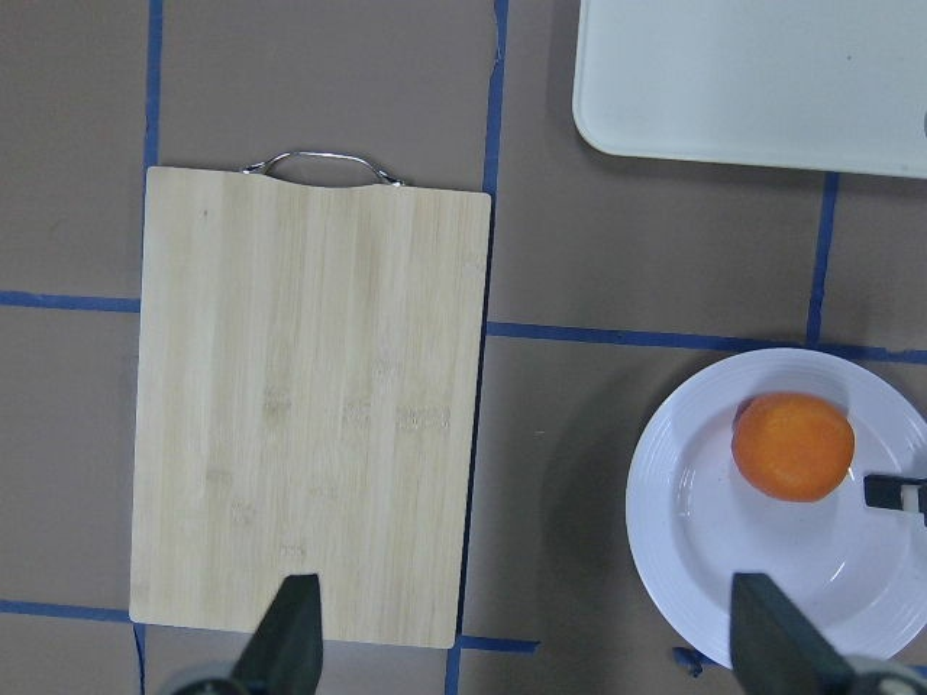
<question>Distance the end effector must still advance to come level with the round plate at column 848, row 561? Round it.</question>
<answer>The approach depth from the fingertips to the round plate is about 13in.</answer>
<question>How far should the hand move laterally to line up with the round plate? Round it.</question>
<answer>Lining my fingers up with the round plate takes a sideways move of 11in right.</answer>
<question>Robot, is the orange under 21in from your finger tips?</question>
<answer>Yes.</answer>
